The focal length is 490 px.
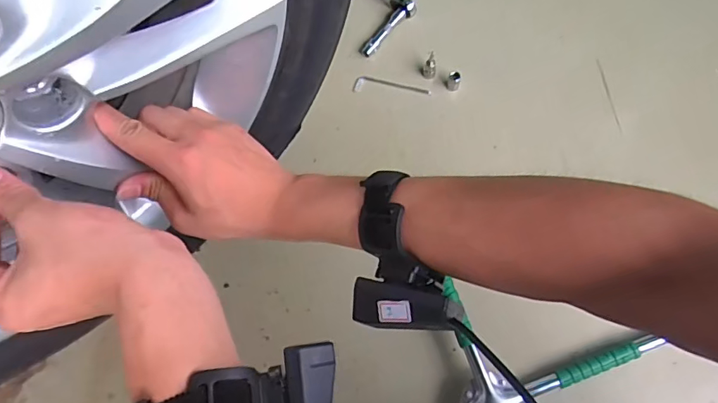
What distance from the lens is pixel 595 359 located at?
52.7cm

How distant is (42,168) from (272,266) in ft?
1.078

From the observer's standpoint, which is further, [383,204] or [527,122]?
[527,122]

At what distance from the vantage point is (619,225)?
246 millimetres

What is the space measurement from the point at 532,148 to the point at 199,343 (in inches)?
20.61

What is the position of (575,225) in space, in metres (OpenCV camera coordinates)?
(0.114, 0.013, 0.254)

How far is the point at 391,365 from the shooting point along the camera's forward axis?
1.856 feet

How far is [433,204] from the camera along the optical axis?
0.980 feet

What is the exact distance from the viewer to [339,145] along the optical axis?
0.675 meters

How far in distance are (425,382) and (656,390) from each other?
0.254 metres

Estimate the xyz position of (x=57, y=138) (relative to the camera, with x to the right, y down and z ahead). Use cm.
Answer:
(-18.5, -3.9, 30.7)

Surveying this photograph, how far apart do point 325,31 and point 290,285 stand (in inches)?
12.38

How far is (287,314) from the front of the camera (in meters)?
0.585

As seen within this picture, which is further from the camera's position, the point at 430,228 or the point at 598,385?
the point at 598,385

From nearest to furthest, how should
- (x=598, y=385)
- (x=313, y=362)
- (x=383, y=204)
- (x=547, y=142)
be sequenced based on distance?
(x=313, y=362), (x=383, y=204), (x=598, y=385), (x=547, y=142)

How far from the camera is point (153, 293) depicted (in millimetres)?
251

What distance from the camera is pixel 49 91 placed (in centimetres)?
30.8

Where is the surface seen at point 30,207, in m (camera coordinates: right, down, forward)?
(-0.177, 0.003, 0.272)

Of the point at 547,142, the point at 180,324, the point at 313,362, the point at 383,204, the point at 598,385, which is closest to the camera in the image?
the point at 180,324

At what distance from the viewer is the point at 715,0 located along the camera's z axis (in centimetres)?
79.5

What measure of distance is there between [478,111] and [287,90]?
33.6cm

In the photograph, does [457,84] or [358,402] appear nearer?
[358,402]

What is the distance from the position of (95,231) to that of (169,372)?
3.31 inches
